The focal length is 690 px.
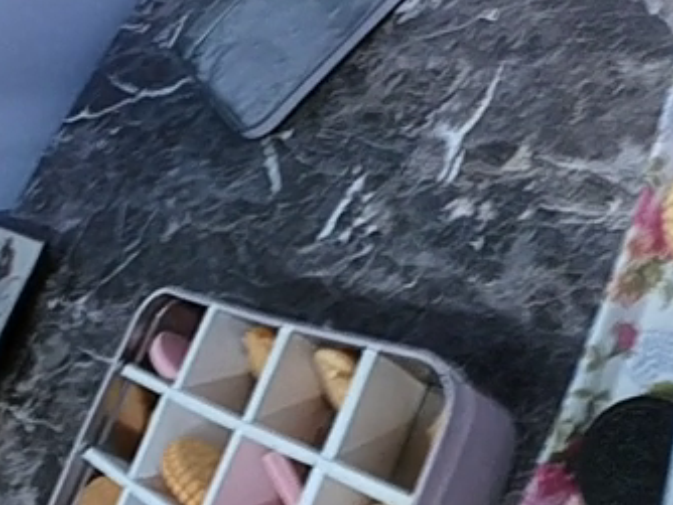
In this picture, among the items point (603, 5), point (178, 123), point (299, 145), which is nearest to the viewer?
point (603, 5)

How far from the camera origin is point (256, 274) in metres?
0.373

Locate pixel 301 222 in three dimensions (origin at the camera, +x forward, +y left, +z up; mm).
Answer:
(372, 19, 16)

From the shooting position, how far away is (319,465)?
0.751ft

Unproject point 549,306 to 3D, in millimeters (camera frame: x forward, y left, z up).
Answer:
(265, -84, -21)

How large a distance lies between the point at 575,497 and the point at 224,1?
469 mm

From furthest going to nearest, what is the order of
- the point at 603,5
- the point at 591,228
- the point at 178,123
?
the point at 178,123, the point at 603,5, the point at 591,228

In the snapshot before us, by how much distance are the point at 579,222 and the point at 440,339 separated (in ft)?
0.249

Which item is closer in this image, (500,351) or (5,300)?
(500,351)

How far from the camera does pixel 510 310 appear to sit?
274mm

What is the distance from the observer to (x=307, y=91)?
413 mm

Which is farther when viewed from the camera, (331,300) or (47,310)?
(47,310)

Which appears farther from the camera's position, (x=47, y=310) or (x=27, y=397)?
(x=47, y=310)

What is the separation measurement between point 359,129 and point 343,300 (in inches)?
4.09

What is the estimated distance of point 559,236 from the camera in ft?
0.904

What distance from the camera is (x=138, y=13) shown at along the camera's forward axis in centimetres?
66.8

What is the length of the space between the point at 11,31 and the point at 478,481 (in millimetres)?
651

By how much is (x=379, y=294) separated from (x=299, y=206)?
0.086 m

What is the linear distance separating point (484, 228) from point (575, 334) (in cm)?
6.9

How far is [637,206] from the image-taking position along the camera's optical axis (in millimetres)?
242

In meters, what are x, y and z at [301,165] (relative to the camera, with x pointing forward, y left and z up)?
(0.393, 0.020, 0.050)

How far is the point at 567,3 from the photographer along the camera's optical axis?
1.077ft

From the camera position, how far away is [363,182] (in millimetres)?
358
